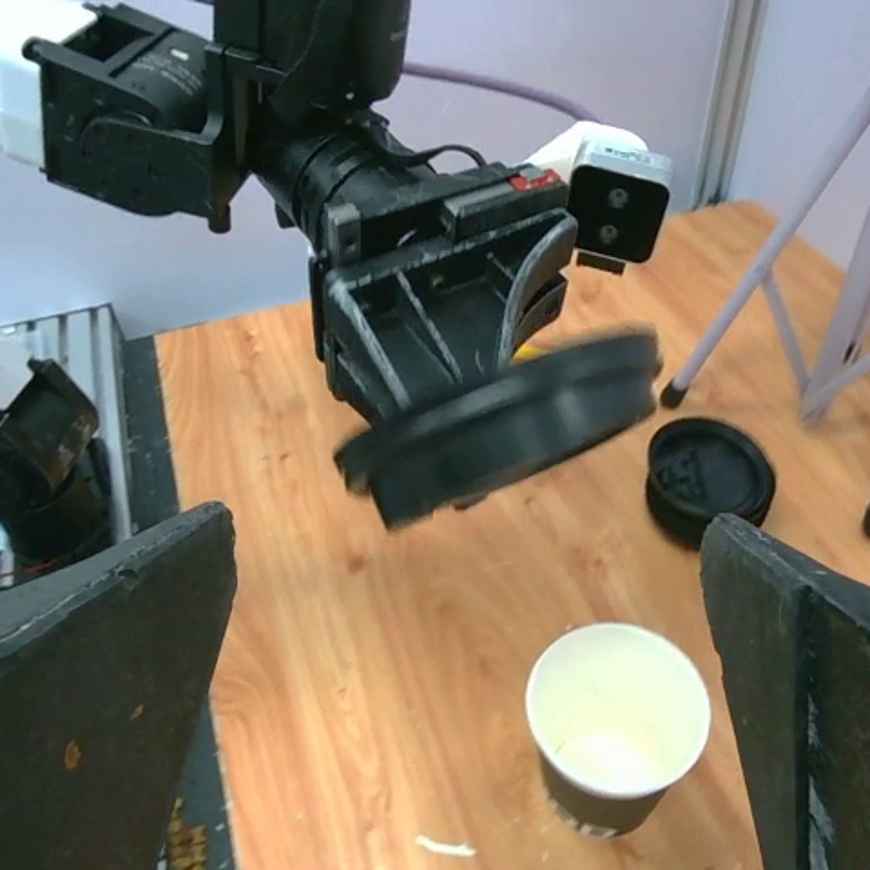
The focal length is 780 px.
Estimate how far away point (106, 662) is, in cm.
10.1
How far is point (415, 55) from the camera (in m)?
0.757
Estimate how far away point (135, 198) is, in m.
0.325
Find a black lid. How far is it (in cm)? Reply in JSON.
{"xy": [711, 479], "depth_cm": 57.6}
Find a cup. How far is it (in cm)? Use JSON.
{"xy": [620, 715], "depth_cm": 41.6}
